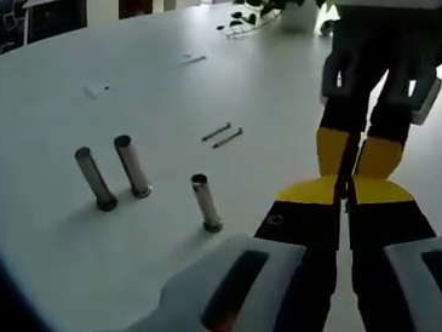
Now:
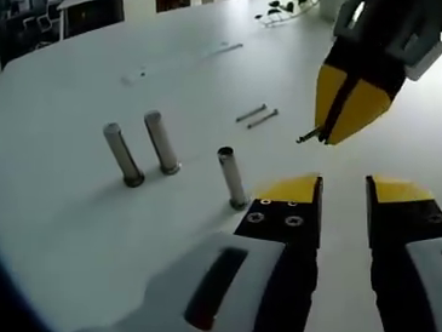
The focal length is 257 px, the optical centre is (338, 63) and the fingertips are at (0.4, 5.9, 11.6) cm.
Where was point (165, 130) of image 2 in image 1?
[135, 153]
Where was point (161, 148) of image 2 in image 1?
[132, 171]
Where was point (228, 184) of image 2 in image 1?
[202, 208]
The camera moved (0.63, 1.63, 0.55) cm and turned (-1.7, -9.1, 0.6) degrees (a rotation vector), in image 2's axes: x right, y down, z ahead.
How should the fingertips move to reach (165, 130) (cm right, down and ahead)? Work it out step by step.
Same point in image 1: (135, 153)
Lens distortion: too large to triangulate
Depth by eye ≈ 19.8 cm
Right of the camera ≈ -16.5 cm
Down from the camera ≈ 6.3 cm
From the fingertips = (right, down, depth) - fingertips = (-16.5, 6.3, 19.8) - (0.4, 5.9, 11.6) = (-16.9, 0.4, 8.2) cm
Would the fingertips close on that exact spot? no
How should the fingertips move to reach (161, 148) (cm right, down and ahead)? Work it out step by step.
Same point in image 1: (132, 171)
Lens distortion: too large to triangulate
Depth by eye ≈ 19.1 cm
Right of the camera ≈ -16.8 cm
Down from the camera ≈ 8.0 cm
From the fingertips = (right, down, depth) - fingertips = (-16.8, 8.0, 19.1) - (0.4, 5.9, 11.6) = (-17.2, 2.1, 7.5) cm
Would the fingertips close on that exact spot? no
